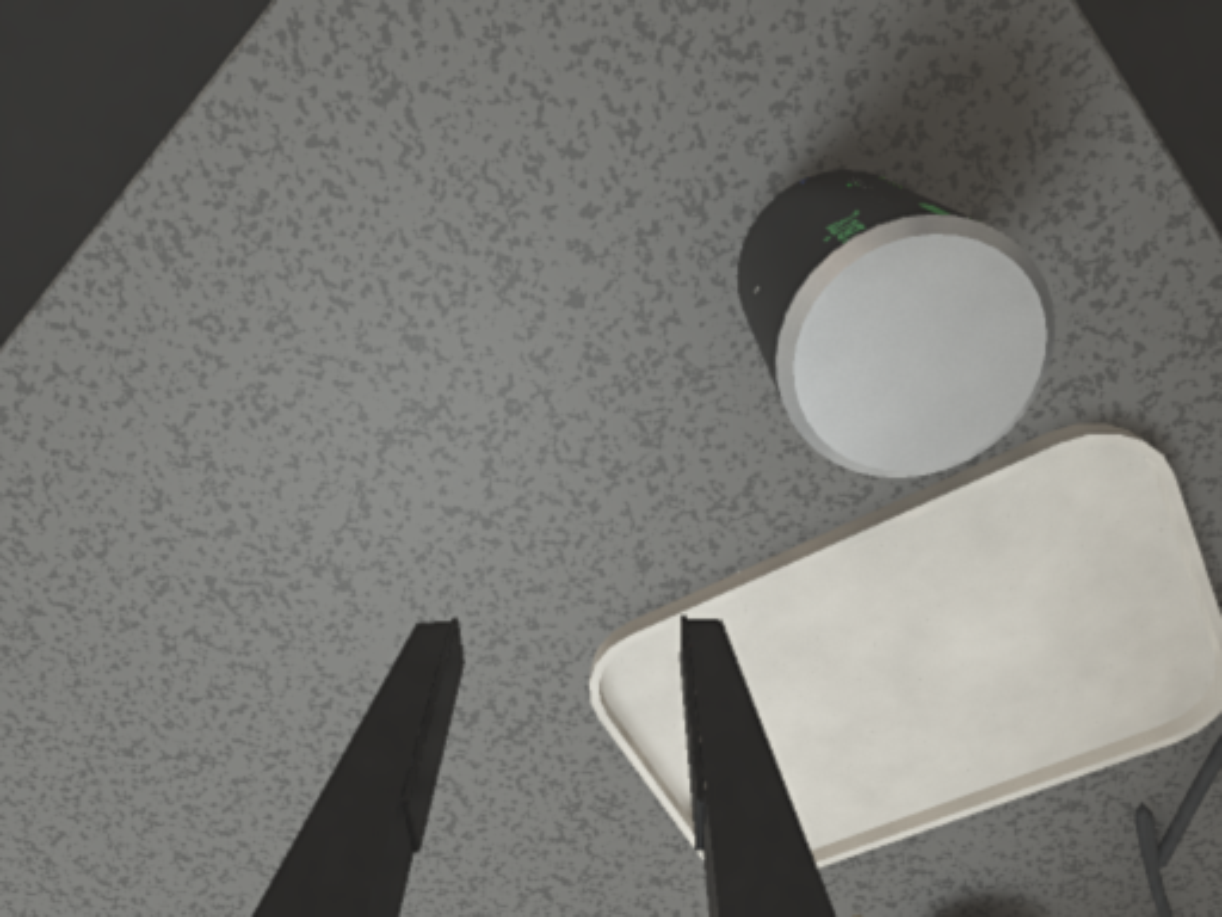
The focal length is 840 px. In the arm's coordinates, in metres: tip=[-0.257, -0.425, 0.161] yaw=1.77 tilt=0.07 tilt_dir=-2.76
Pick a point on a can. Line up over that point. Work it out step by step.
Can: at (893, 323)
Going straight down, the gripper lands at: (611, 292)
Gap right in the image ≈ 0.078 m
Gap up in the image ≈ 0.017 m, after correcting for the viewing angle (in raw pixels, the point is below the landing spot)
Image right, in the arm's axes = (cos(yaw), sin(yaw)) = (cos(1.77), sin(1.77)) = (-0.198, 0.980)
Image up, in the arm's axes = (-sin(yaw), cos(yaw)) = (-0.980, -0.198)
Move = gap right · image right + gap up · image up = 0.078 · (-0.198, 0.980) + 0.017 · (-0.980, -0.198) = (-0.032, 0.073) m
Target = tip + move = (-0.257, -0.425) + (-0.032, 0.073) = (-0.289, -0.352) m
Length of the move = √((-0.032)² + 0.073²) = 0.080 m
Lined up before the move (within 0.02 m)? 0.080 ≥ 0.02, so no
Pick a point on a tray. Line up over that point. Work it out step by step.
Tray: at (948, 645)
Going straight down, the gripper lands at: (611, 292)
Gap right in the image ≈ 0.154 m
Gap up in the image ≈ -0.170 m
Image right, in the arm's axes = (cos(yaw), sin(yaw)) = (cos(1.77), sin(1.77)) = (-0.198, 0.980)
Image up, in the arm's axes = (-sin(yaw), cos(yaw)) = (-0.980, -0.198)
Move = gap right · image right + gap up · image up = 0.154 · (-0.198, 0.980) + (-0.170) · (-0.980, -0.198) = (0.136, 0.185) m
Target = tip + move = (-0.257, -0.425) + (0.136, 0.185) = (-0.121, -0.240) m
Length of the move = √(0.136² + 0.185²) = 0.230 m
Lined up before the move (within 0.02 m)? 0.230 ≥ 0.02, so no
